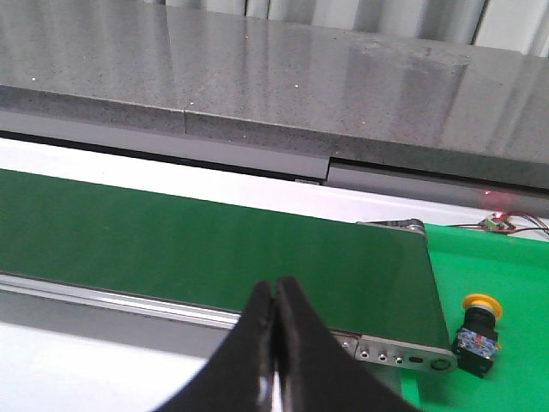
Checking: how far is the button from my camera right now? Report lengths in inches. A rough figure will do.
16 inches.
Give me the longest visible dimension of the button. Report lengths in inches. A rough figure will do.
3 inches.
